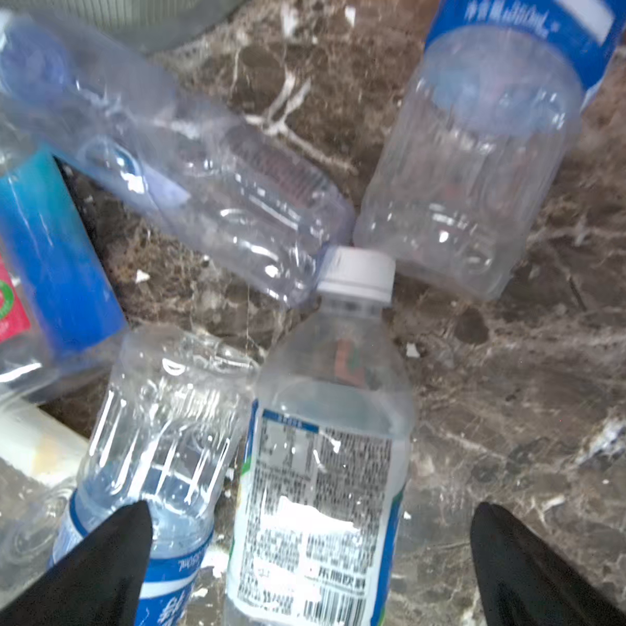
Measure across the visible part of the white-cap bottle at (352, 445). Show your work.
Real span ≈ 5.6 cm
Edges: (250, 431), (409, 454)
Span in pixels = √((409 − 250)² + (454 − 431)²) = 161 px
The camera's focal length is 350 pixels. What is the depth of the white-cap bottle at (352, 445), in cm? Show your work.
Depth = focal length × real span / span in pixels = 350 × 5.6 / 161 = 12.2 cm
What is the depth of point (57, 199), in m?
0.17
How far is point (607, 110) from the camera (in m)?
0.16
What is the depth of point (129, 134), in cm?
13.4
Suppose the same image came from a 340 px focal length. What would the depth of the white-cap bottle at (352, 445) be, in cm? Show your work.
Depth = focal length × real span / span in pixels = 340 × 5.6 / 161 = 11.8 cm
